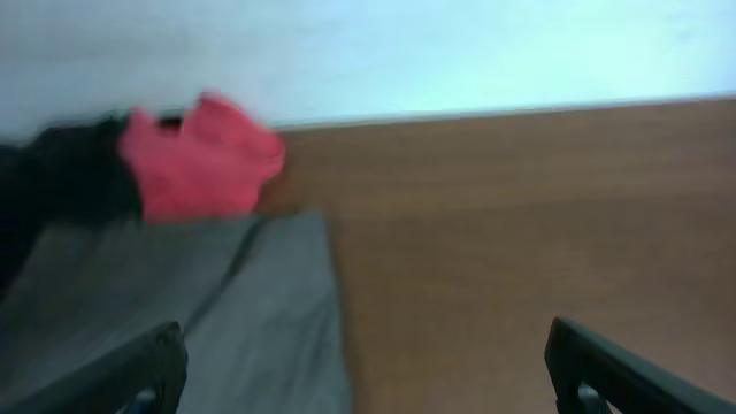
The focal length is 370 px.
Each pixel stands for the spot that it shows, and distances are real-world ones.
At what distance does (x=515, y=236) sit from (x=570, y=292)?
3.01 inches

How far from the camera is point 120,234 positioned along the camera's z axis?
359 mm

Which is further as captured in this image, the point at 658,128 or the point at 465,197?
the point at 658,128

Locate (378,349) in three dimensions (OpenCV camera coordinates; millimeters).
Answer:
(10, 130, 343)

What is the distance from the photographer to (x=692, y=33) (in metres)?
0.434

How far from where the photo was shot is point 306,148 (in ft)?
1.552

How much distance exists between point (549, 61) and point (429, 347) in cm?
36.3

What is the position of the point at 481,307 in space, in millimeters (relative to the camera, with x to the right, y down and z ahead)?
(110, 97, 363)

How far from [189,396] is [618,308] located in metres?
0.391

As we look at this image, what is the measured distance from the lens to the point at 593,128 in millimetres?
488

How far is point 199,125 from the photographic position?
1.438ft

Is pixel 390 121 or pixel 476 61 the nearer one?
pixel 476 61

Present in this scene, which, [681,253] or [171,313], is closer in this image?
[171,313]

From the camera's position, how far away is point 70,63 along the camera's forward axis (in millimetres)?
396

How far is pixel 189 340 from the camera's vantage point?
12.02 inches

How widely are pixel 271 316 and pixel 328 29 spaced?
0.963 ft

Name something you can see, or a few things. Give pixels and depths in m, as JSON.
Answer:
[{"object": "grey garment", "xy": [173, 309], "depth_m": 0.318}]

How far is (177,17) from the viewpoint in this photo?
1.199 feet
